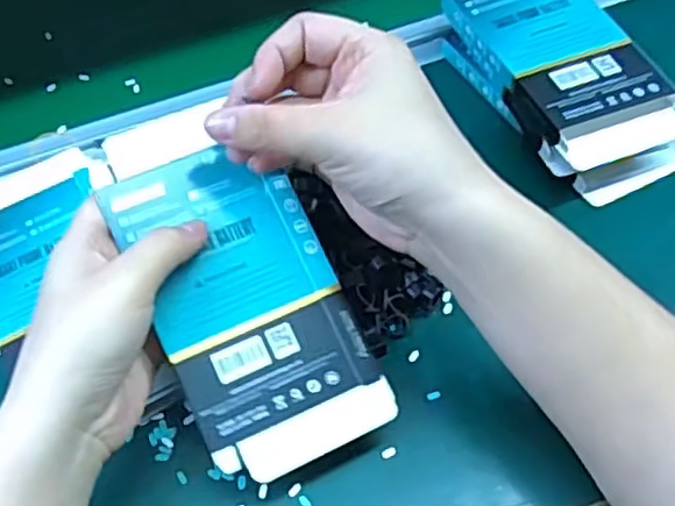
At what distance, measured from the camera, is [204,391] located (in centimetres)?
32.1

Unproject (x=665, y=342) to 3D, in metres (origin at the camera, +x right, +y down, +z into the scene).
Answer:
(0.130, 0.037, 0.311)

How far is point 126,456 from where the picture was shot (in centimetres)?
35.1

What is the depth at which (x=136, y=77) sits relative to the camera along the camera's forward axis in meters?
0.51

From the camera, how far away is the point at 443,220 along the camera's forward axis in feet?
1.02

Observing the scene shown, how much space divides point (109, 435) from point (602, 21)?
0.38 m

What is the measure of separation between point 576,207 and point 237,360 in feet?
0.78

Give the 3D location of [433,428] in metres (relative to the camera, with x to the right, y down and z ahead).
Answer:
(0.048, 0.089, 0.371)

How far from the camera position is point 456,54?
51.4cm

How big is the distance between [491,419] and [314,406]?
10.2 cm

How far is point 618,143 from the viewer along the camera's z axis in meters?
0.45

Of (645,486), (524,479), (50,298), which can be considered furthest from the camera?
(524,479)

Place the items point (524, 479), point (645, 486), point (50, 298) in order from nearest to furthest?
point (50, 298), point (645, 486), point (524, 479)

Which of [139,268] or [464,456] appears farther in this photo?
[464,456]

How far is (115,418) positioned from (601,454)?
210mm

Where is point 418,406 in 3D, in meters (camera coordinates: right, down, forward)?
(0.041, 0.079, 0.377)

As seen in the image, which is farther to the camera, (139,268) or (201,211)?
(201,211)

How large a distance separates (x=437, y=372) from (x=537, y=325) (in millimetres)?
84

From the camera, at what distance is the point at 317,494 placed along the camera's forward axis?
34.6 cm

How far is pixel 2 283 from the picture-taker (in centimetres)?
38.8

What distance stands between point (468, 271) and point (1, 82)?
1.202 ft

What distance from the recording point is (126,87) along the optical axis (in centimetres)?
50.2
